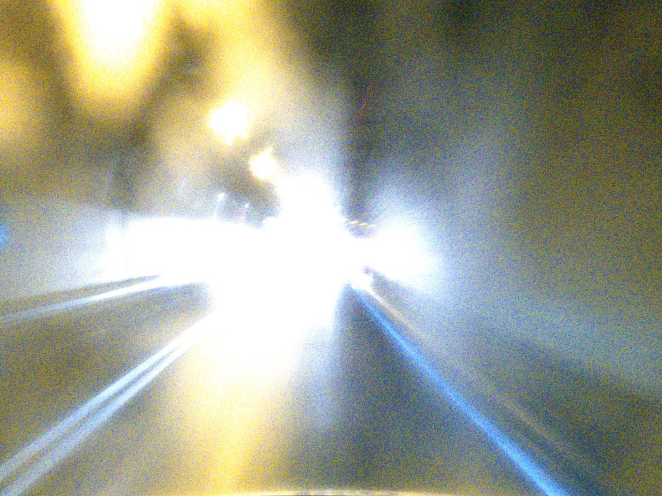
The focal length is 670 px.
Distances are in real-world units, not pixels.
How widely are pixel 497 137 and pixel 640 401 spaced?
627 centimetres

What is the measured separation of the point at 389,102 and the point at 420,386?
1128cm

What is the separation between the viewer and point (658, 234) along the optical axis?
6430 mm

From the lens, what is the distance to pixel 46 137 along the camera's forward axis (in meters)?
16.9

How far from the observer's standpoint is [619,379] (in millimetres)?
6740

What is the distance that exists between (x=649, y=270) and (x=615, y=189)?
1.06 meters

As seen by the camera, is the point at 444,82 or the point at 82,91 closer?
the point at 444,82

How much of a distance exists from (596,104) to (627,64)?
86 centimetres

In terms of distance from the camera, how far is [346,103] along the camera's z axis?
17.6 m

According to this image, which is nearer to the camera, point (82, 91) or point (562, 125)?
point (562, 125)

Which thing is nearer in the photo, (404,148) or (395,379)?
(395,379)

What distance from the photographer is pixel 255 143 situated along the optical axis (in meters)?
24.3

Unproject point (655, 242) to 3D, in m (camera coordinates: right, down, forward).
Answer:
(3.08, -0.05, 6.44)

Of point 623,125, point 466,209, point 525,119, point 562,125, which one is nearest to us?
point 623,125

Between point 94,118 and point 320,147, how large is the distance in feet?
33.2

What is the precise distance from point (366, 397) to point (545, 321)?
3.36 meters

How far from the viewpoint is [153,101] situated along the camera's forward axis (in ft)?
55.1

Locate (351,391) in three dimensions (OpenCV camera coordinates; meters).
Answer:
(0.23, 1.50, 7.35)

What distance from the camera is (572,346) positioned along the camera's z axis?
26.4 ft

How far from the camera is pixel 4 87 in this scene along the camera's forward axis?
13926 millimetres

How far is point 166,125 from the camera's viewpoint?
20249 millimetres

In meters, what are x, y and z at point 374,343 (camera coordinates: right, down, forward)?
(0.69, 1.44, 10.57)

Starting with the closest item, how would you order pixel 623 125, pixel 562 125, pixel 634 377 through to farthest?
1. pixel 634 377
2. pixel 623 125
3. pixel 562 125
